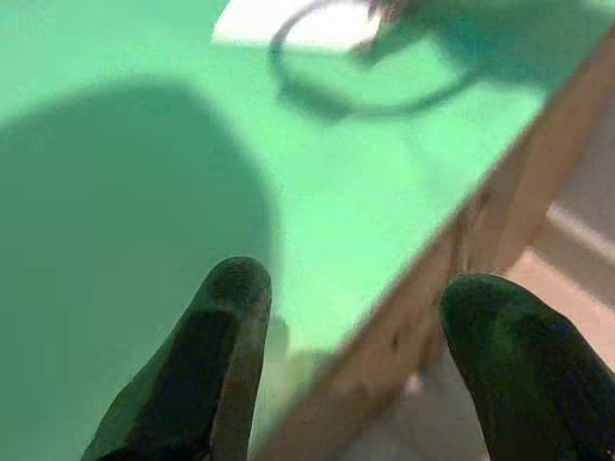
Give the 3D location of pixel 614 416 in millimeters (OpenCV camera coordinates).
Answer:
(38, 23, 58)

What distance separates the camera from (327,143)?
0.193 meters

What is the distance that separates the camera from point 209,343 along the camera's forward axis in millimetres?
70

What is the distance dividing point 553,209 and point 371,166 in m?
0.562

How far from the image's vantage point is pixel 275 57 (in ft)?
0.724

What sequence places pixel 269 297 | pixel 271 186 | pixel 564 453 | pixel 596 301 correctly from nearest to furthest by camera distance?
pixel 564 453 < pixel 269 297 < pixel 271 186 < pixel 596 301

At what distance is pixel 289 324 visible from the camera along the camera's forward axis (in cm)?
15.7

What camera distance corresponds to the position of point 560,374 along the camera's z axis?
0.208 ft

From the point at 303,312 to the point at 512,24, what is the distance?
17.1 centimetres

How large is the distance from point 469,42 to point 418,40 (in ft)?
0.077

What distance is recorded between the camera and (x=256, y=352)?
89 millimetres

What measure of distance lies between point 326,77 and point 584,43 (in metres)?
0.119

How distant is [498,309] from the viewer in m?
0.080

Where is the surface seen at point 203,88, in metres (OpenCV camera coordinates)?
(-0.045, -0.062, 0.217)

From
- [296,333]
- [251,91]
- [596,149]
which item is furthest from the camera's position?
[596,149]

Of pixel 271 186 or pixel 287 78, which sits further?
pixel 287 78

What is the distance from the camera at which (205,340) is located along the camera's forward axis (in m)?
0.070

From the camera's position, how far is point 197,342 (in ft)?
0.231

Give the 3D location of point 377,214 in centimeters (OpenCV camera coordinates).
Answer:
(2.6, -0.6, 17.6)

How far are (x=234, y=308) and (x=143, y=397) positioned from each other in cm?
2.0

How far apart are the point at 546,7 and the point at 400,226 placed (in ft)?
0.471

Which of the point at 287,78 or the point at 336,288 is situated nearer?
the point at 336,288
